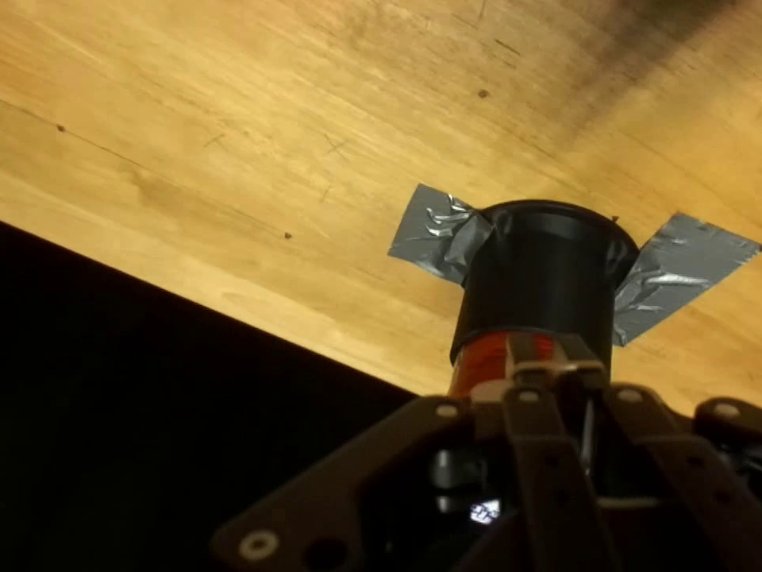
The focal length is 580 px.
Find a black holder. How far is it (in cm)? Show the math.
Position in the image: (540, 278)
Endpoints: (464, 276), (615, 298)
Span in pixels = √((615 - 464)² + (298 - 276)²) = 153 px
True span ≈ 7.7 cm
Distance = focal length · true span / span in pixels = 580 · 7.7 / 153 = 29.2 cm
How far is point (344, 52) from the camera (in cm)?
24.0
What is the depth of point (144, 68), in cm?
27.0
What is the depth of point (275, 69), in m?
0.255
